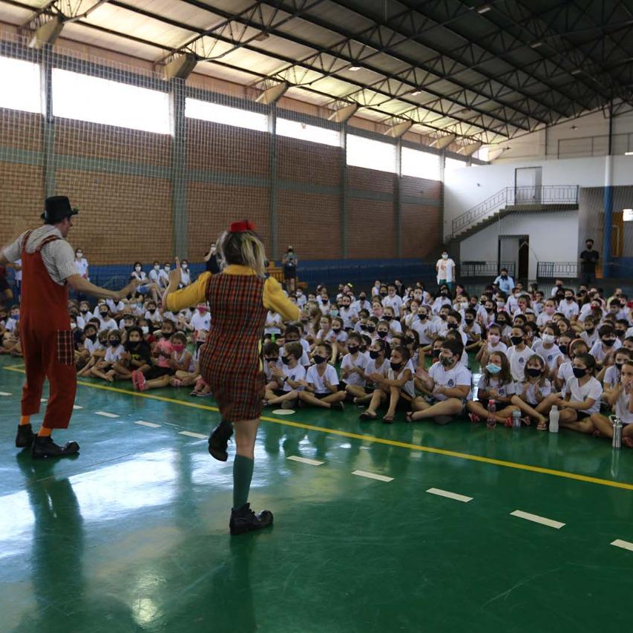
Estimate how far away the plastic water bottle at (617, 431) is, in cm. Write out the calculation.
Opposite edges: (616, 415), (618, 448)
True span ≈ 34.7 cm
Span in the image = sqrt((618 - 616)^2 + (448 - 415)^2) = 33 px
Focal length ≈ 640 px
Depth = focal length * true span / span in the image = 640 * 34.7 / 33 = 673.0 cm
